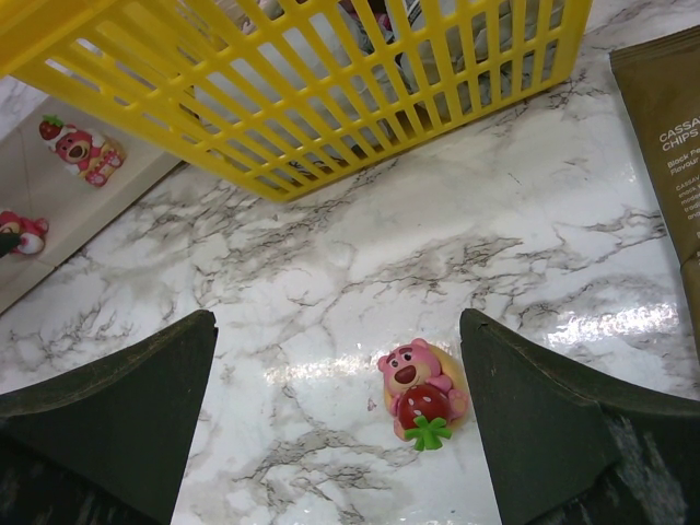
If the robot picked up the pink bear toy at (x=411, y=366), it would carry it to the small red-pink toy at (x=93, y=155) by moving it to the left in the frame.
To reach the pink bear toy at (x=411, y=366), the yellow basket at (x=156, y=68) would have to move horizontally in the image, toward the right.
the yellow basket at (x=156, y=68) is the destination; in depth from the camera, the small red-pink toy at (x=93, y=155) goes closer
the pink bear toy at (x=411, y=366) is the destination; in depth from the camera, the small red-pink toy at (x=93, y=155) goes closer
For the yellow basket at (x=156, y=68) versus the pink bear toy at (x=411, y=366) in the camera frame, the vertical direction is up.
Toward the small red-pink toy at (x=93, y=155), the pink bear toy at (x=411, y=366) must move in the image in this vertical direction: up.
